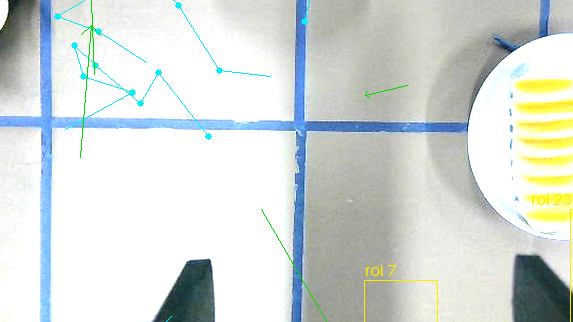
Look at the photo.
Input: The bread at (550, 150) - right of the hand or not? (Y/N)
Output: Y
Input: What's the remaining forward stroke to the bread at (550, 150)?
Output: 29.0 centimetres
